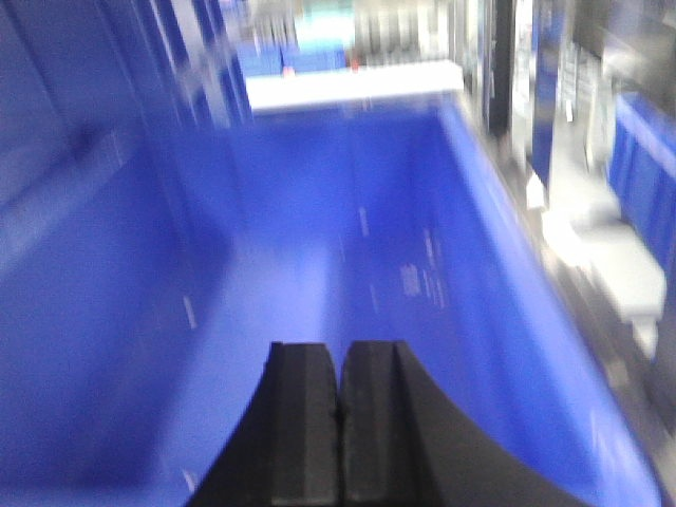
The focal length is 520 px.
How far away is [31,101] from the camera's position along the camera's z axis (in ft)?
1.920

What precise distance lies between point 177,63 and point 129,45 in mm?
59

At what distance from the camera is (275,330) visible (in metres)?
0.494

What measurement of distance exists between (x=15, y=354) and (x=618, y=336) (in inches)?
18.04

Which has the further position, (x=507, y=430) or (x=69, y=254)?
(x=69, y=254)

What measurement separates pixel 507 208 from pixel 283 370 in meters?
0.263

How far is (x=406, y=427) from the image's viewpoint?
8.5 centimetres

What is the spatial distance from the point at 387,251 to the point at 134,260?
26.7 centimetres

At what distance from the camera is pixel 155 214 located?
585 mm

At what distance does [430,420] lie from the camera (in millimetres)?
83

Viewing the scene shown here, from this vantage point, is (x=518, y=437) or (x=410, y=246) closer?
(x=518, y=437)

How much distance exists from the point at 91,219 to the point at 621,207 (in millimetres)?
899

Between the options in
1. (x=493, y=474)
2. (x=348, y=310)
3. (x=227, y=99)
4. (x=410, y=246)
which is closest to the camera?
(x=493, y=474)

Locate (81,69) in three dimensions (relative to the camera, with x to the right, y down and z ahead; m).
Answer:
(-0.275, -0.179, 0.568)

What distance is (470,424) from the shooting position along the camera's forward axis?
8.3 centimetres

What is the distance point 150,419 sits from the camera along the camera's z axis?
418mm

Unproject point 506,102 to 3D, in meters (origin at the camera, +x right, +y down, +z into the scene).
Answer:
(0.275, -0.216, 0.860)

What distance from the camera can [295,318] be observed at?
507 mm

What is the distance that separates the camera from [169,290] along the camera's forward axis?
21.87 inches

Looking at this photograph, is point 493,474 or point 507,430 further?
point 507,430

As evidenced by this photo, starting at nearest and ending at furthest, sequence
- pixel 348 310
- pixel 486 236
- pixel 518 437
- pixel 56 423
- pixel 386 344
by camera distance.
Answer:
pixel 386 344, pixel 518 437, pixel 486 236, pixel 56 423, pixel 348 310

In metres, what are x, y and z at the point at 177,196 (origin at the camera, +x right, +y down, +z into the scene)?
(-0.188, -0.045, 0.619)

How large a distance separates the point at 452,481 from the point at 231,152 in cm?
55.4
